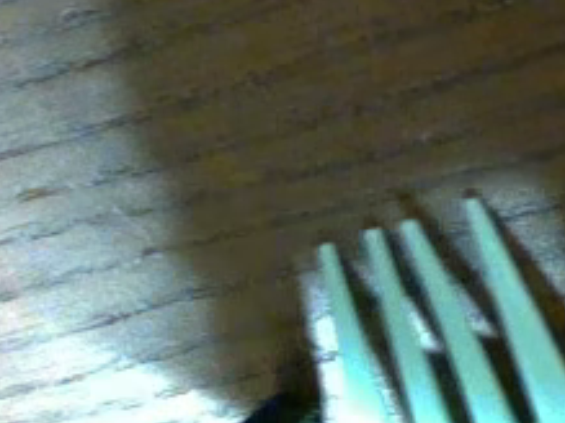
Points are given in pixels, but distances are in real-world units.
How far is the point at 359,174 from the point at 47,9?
0.102 feet

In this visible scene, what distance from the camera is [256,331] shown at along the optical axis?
0.094 metres

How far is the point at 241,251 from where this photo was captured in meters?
0.089

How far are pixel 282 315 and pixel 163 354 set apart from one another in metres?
0.014

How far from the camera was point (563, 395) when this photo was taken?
0.089 m

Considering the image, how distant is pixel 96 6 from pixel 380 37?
0.97 inches

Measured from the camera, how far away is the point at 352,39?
75mm

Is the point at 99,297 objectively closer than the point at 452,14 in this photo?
No

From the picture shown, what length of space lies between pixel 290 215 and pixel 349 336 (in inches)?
0.63

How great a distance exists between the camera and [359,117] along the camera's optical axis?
7.9 centimetres

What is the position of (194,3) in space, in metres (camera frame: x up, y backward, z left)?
(0.018, -0.075, 0.007)

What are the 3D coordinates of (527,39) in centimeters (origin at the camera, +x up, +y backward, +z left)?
(1.5, -7.2, -2.2)

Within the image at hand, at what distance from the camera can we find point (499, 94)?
0.246 ft

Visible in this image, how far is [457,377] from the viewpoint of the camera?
0.299 ft

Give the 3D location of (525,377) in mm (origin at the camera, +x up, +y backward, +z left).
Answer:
(-18, -89, -26)

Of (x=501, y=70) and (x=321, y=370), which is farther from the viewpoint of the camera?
(x=321, y=370)

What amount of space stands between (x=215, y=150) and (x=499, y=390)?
40 millimetres

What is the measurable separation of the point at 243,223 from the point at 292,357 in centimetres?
1.8

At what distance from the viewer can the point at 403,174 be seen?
0.081m

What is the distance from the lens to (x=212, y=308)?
0.093m

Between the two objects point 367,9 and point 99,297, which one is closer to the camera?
point 367,9
